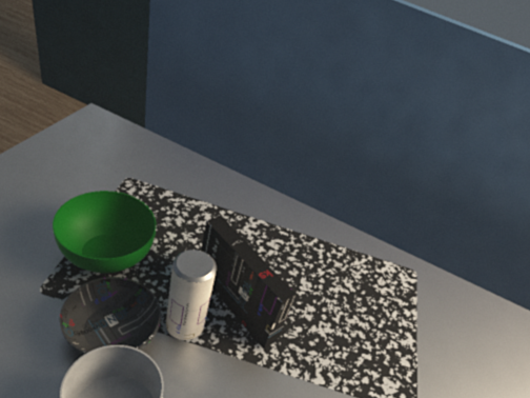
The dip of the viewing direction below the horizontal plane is 39 deg.
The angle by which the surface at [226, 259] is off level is 90 deg.
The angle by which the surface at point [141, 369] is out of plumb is 3 deg.
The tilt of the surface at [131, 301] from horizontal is 41 deg.
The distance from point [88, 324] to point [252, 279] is 23 cm.
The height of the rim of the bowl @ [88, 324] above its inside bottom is 3 cm.
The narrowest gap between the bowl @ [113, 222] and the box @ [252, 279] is 7 cm.
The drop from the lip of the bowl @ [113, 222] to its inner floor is 6 cm.
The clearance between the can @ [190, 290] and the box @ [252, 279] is 5 cm.
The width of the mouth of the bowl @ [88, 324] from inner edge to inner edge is 12 cm.
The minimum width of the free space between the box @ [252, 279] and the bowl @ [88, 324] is 10 cm.
